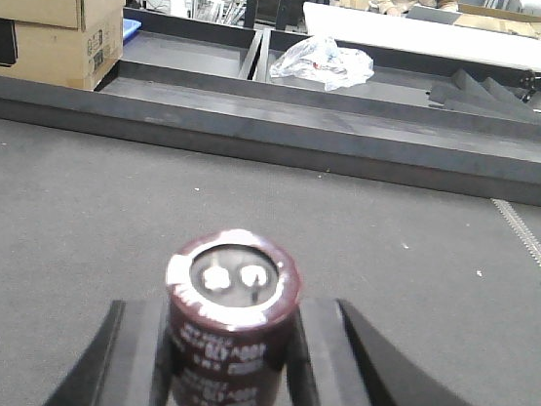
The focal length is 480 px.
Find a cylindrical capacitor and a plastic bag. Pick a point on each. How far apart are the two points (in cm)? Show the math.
Cylindrical capacitor: at (232, 282), depth ~ 11.0 cm
Plastic bag: at (317, 59), depth ~ 140.3 cm
Gap in the image plane ~ 50.7 cm
Depth gap = 140.3 - 11.0 = 129.3 cm
Distance = sqrt(gap in the image plane**2 + depth gap**2) = sqrt(50.7**2 + 129.3**2) = 138.9 cm
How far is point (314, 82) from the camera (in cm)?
128.8
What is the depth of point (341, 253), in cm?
64.3
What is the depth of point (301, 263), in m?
0.62
